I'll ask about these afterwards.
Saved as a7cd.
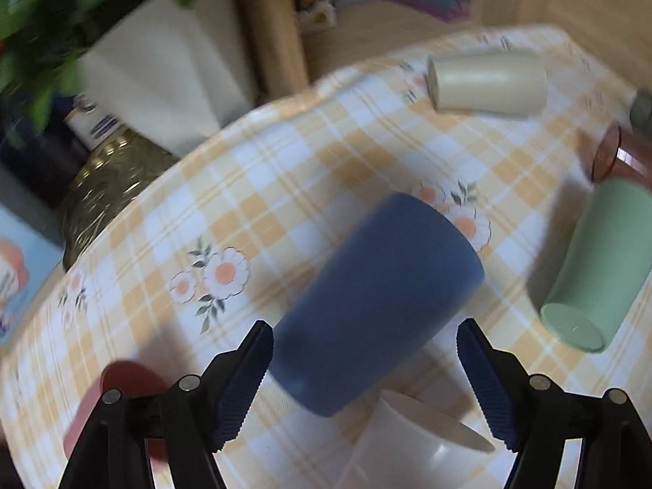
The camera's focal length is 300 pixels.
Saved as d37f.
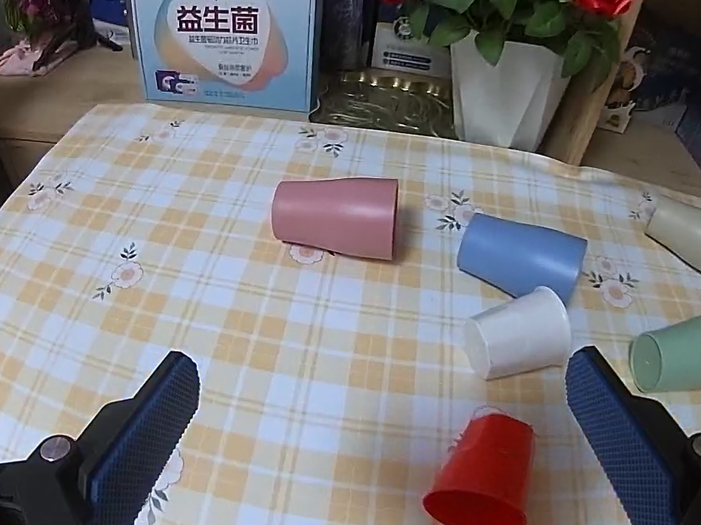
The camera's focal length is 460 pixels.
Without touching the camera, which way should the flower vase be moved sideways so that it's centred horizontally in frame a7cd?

right

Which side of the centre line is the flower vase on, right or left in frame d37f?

right

